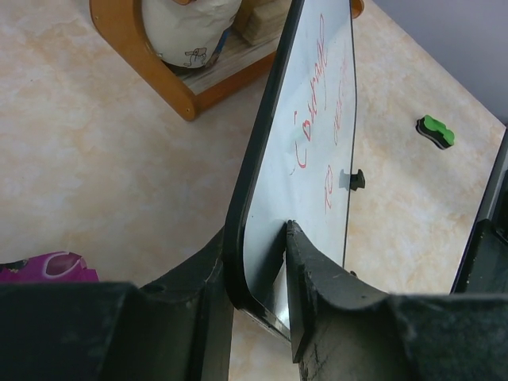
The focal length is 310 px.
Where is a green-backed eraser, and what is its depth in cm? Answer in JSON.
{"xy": [434, 130], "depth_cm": 57.1}
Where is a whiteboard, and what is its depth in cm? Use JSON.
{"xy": [302, 138], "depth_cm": 18.7}
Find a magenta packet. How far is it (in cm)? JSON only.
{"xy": [59, 266], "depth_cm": 23.5}
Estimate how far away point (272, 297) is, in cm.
13.3
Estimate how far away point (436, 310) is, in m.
0.03
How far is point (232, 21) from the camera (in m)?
0.37
